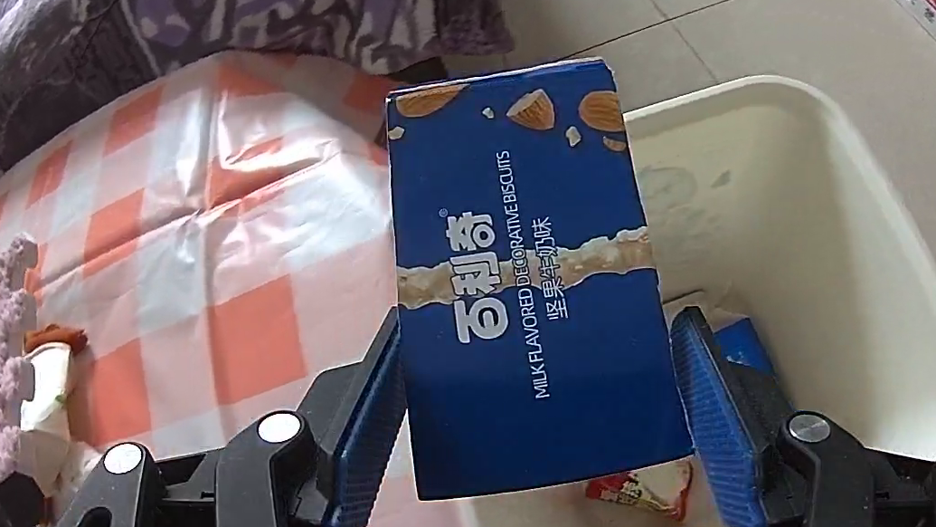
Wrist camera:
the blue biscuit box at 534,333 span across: 2.0 inches
